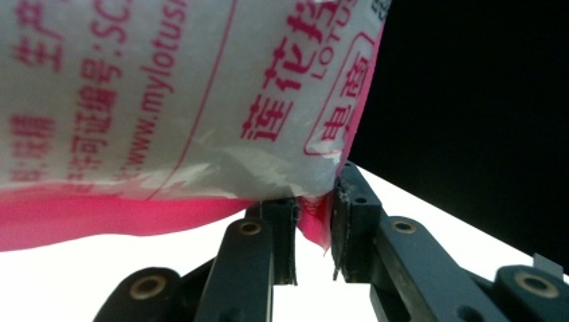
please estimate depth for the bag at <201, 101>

5.0 cm.

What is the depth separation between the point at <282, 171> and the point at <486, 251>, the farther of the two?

15.4 cm.

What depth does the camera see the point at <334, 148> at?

7.3 cm.

